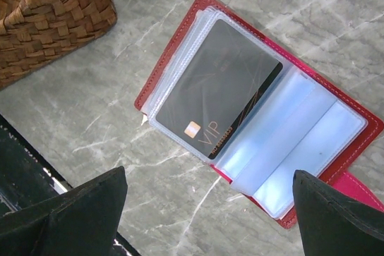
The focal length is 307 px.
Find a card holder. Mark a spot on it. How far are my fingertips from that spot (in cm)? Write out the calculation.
Where the fingertips would meet: at (207, 176), depth ≈ 14.9 cm
Card holder: at (366, 120), depth ≈ 19.6 cm
Forward = object depth - fingertip depth = 19.6 - 14.9 = 4.7 cm
Right of the fingertips ≈ 10.0 cm
Down from the fingertips ≈ -2.9 cm
Total distance = sqrt(forward^2 + right^2 + down^2) = sqrt(4.7^2 + 10.0^2 + (-2.9)^2) = 11.4 cm
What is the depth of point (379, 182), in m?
0.21
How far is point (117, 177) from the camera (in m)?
0.14
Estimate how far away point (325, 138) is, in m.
0.21
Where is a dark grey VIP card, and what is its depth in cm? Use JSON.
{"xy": [218, 89], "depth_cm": 21.3}
